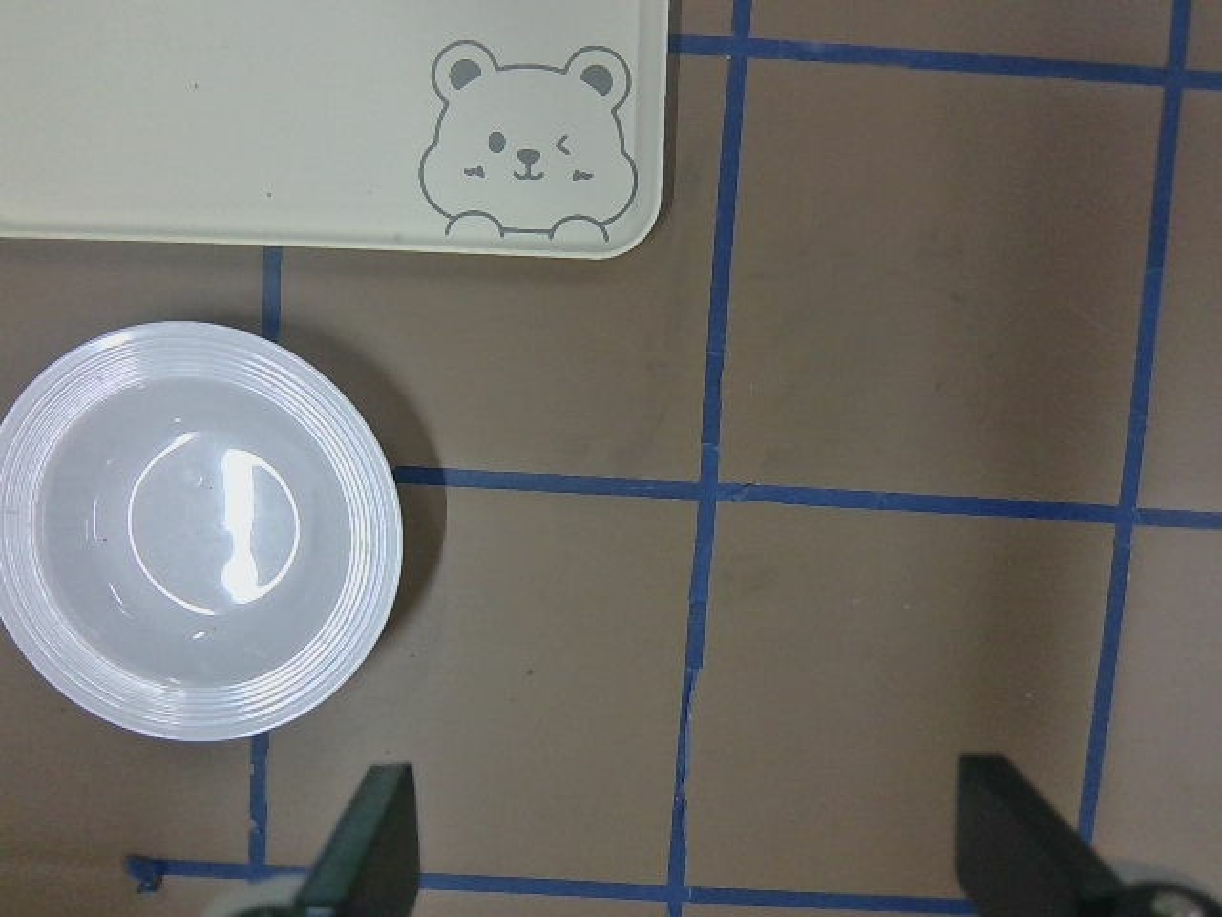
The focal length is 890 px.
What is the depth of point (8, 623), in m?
0.467
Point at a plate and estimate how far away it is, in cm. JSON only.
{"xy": [201, 524], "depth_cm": 48.9}
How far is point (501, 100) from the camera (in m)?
0.470
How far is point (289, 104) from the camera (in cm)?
46.8
